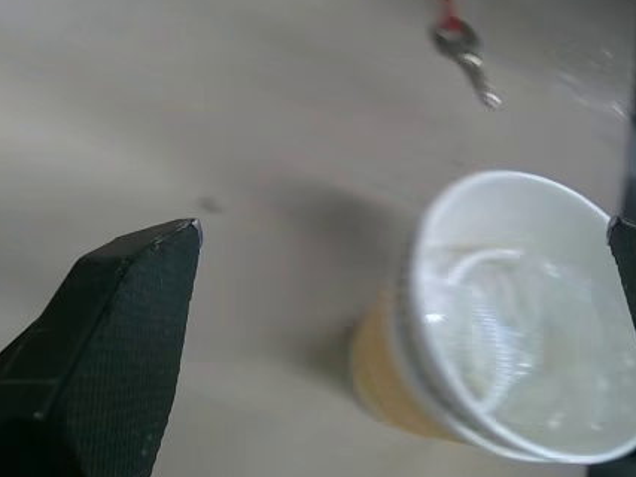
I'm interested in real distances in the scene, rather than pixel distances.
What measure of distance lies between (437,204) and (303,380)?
91 mm

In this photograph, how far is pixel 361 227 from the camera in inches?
9.72

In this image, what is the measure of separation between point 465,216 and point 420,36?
0.154 m

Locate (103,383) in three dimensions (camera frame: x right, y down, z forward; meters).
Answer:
(-0.024, 0.016, 0.068)

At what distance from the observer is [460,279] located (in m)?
0.177

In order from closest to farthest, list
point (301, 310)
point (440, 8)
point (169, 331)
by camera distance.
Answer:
point (169, 331), point (301, 310), point (440, 8)

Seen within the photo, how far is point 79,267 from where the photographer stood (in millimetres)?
78

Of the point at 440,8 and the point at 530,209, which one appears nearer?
the point at 530,209

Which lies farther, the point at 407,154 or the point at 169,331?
the point at 407,154

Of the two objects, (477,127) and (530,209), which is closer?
(530,209)

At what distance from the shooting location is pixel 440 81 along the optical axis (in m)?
0.284

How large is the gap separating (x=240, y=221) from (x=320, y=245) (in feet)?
0.111

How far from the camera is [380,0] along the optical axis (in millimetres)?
295

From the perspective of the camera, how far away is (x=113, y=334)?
7.1 cm

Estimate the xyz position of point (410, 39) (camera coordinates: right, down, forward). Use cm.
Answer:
(4.7, -10.1, 28.9)

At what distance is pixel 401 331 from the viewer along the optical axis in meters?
0.166

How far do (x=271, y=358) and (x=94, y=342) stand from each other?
6.23 inches

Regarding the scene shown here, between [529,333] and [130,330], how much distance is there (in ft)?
0.447

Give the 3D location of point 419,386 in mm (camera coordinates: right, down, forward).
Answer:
(28, 41, 163)

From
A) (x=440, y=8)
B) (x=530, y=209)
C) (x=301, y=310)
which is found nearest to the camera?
(x=530, y=209)

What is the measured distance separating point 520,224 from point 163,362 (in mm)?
126

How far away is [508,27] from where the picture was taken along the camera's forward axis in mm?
306

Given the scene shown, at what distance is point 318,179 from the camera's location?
0.252 m
